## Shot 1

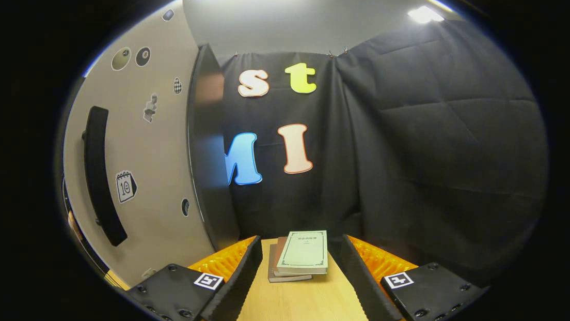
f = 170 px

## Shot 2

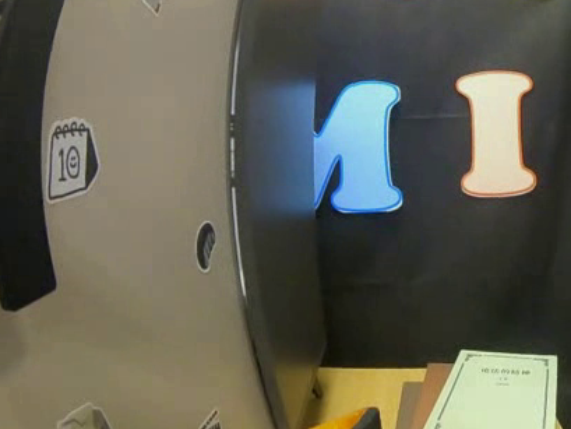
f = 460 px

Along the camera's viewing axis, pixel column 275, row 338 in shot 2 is 45.9 centimeters out.
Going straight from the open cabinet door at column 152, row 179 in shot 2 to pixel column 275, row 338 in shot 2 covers 24.8 centimeters.
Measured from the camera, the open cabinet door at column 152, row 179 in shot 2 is 29.6 centimeters away.
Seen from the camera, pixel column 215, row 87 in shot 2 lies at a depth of 36.7 centimeters.
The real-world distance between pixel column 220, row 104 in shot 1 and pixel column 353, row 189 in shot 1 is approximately 75.2 centimeters.
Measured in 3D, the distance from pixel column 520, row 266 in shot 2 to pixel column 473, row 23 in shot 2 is 56.4 centimeters.
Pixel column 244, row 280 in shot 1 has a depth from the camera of 8.2 centimeters.
